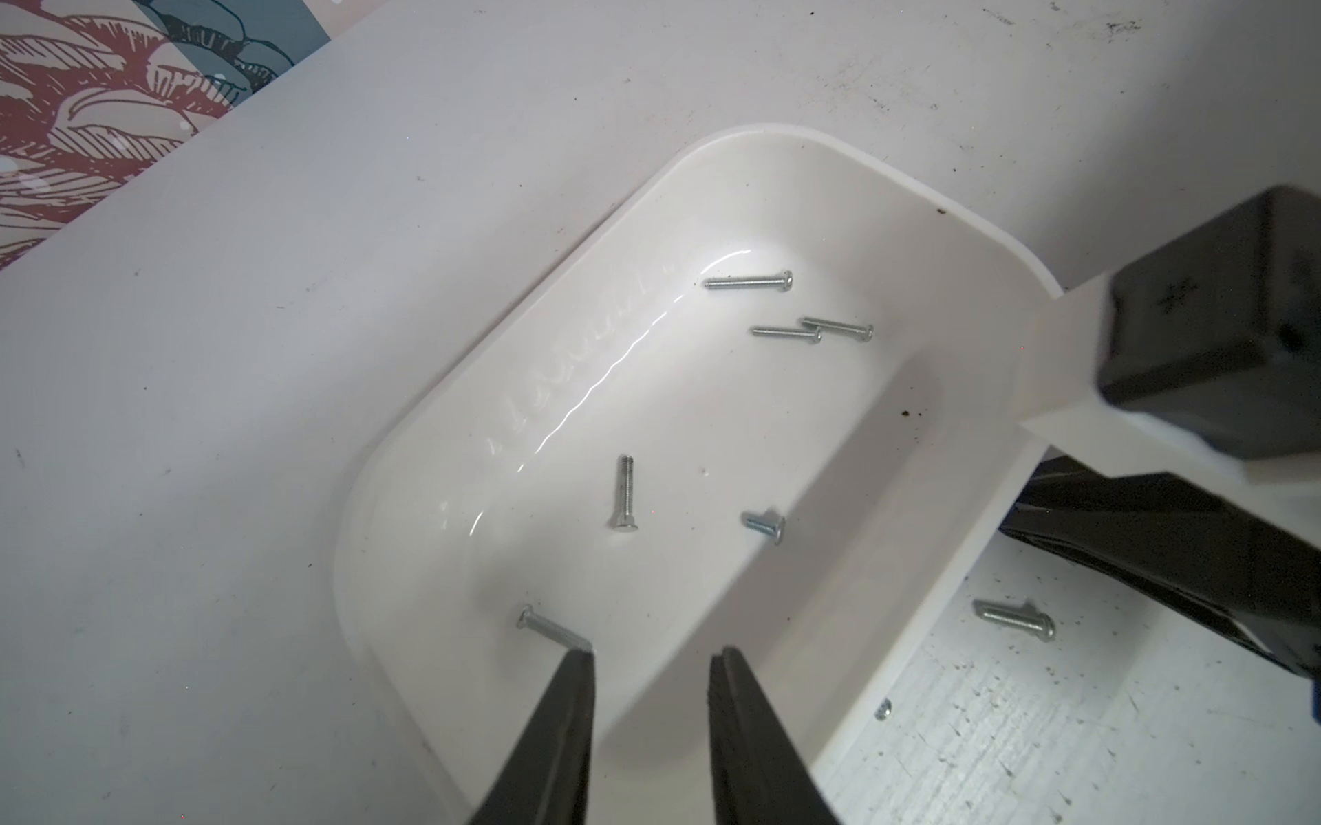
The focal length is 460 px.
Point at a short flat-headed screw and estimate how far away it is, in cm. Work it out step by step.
Position in the image: (841, 328)
Opposite edges: (802, 324), (872, 333)
Size in pixels = sqrt((872 - 802)^2 + (333 - 324)^2) = 71 px
Actual size: about 3.4 cm
Depth = focal length * actual size / size in pixels = 460 * 3.4 / 71 = 22.0 cm
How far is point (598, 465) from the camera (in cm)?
22.2
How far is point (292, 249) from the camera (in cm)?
29.7
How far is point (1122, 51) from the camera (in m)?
0.276
